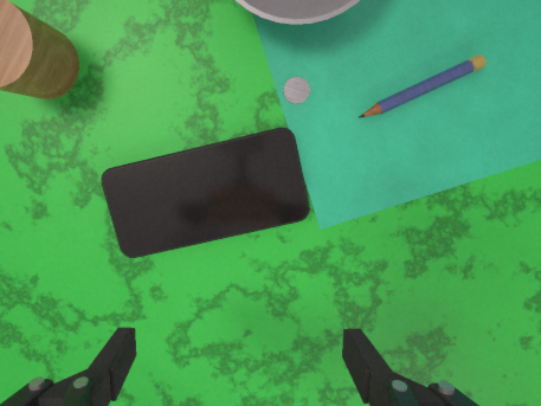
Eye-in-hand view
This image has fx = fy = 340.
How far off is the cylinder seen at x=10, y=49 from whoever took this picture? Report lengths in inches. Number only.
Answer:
7.0
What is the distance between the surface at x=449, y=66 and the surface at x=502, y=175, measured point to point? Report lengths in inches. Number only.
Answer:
3.6
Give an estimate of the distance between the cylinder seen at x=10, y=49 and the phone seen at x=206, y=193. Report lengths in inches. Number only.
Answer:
6.0
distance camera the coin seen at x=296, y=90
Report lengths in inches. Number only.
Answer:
9.9
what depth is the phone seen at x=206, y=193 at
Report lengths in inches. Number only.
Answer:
9.9
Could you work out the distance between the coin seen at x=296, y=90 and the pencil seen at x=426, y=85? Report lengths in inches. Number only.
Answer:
3.6
